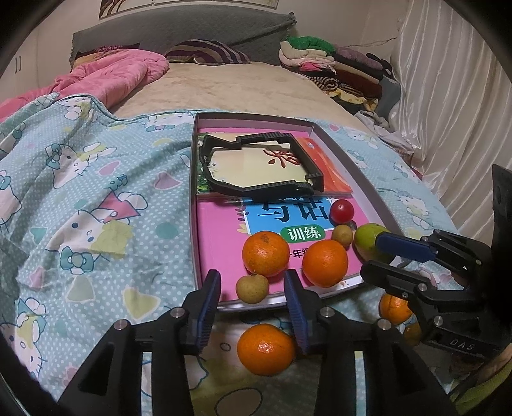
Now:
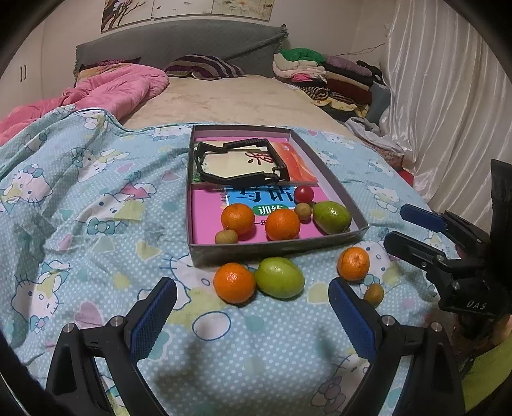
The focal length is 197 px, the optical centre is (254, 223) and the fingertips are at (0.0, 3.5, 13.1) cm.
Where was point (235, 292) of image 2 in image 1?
[269, 365]
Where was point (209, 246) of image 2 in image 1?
[229, 302]
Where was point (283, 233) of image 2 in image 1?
[329, 278]
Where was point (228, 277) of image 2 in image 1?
[259, 347]
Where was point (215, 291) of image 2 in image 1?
[239, 360]
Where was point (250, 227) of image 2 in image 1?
[283, 266]
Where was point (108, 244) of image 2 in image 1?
[86, 289]
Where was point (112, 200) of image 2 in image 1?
[89, 220]
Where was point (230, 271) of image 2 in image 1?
[262, 339]
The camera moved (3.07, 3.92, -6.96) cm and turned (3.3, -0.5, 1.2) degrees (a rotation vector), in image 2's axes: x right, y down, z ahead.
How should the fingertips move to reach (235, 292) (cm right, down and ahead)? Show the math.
Match in image 1: (269, 365)
Lens distortion: too large to triangulate
Estimated depth ~ 16.7 cm
Right of the camera ~ -1.6 cm
Down from the camera ~ 6.1 cm
Offset = (right, down, depth) - fingertips = (-1.6, 6.1, 16.7) - (0.0, 3.5, 13.1) = (-1.6, 2.6, 3.6) cm
Between the fingers? no
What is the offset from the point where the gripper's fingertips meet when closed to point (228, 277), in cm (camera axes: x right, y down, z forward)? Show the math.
Match in image 1: (259, 347)
Lens distortion: too large to triangulate
Estimated depth ~ 17.0 cm
Right of the camera ~ -2.3 cm
Down from the camera ~ 4.8 cm
Offset = (right, down, depth) - fingertips = (-2.3, 4.8, 17.0) - (0.0, 3.5, 13.1) = (-2.3, 1.3, 3.9) cm
Between the fingers? no
